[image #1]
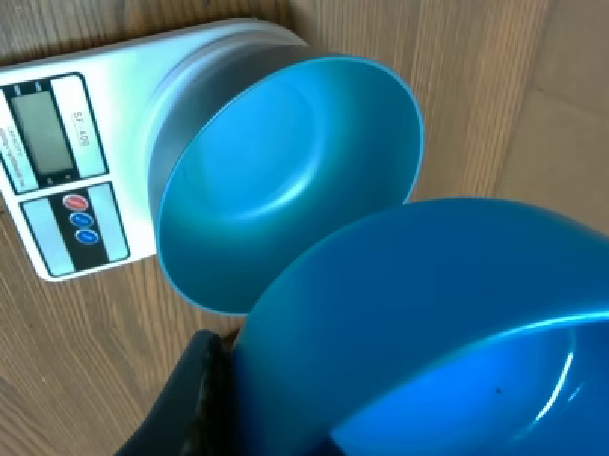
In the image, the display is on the left.
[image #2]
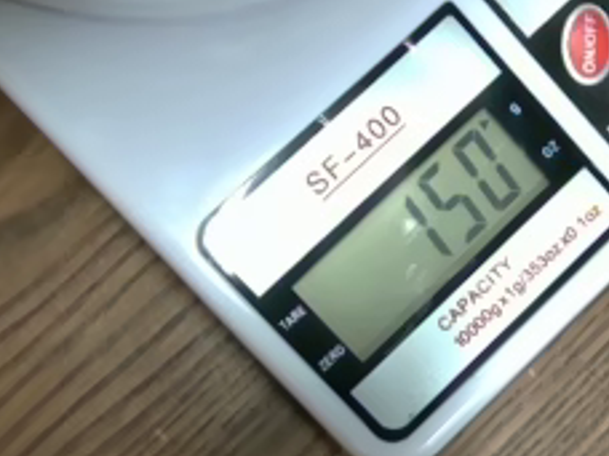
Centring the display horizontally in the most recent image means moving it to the left.
